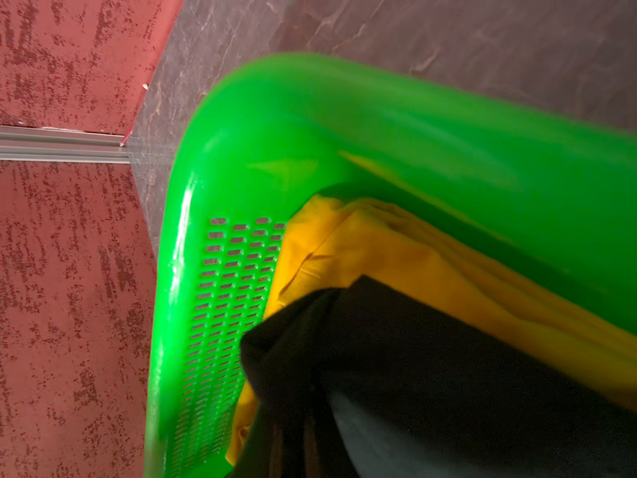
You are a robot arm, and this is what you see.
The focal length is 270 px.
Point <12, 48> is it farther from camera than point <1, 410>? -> No
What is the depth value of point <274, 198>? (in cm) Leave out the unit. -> 14
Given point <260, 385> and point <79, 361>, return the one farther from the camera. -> point <79, 361>
